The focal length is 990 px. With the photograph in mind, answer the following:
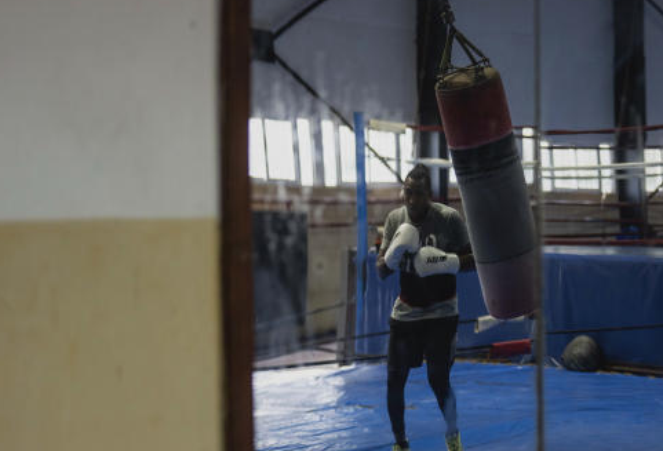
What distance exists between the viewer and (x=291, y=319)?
990cm

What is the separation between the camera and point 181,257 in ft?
6.08

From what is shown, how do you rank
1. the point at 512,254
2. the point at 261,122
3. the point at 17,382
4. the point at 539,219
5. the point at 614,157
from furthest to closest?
the point at 614,157
the point at 261,122
the point at 512,254
the point at 539,219
the point at 17,382

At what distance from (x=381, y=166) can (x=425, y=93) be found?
38.2 inches

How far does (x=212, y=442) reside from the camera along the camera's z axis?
1874 mm

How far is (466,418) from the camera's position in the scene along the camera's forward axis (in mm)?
5698

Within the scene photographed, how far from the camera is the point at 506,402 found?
6100mm

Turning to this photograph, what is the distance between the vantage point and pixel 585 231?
480 inches

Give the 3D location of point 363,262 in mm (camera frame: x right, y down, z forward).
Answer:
(244, 286, 7501)

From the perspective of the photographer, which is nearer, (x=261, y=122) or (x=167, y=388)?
(x=167, y=388)

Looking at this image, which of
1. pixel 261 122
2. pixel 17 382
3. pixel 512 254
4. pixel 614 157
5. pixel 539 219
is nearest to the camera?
pixel 17 382

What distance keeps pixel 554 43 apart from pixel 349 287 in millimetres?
5972

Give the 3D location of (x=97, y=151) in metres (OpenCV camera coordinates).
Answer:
(-0.42, -0.13, 1.81)

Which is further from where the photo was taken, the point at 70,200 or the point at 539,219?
the point at 539,219

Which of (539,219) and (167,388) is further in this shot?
(539,219)

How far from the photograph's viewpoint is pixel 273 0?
10718 millimetres

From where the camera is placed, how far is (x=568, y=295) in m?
7.47

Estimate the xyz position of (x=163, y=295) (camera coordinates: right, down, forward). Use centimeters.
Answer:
(-31, 13, 184)

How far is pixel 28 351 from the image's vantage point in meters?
1.75

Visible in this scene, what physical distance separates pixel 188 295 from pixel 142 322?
96 mm

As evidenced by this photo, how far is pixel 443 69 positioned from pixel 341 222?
571 centimetres

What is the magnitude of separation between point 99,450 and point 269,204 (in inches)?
337

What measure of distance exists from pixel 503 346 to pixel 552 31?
20.7 feet
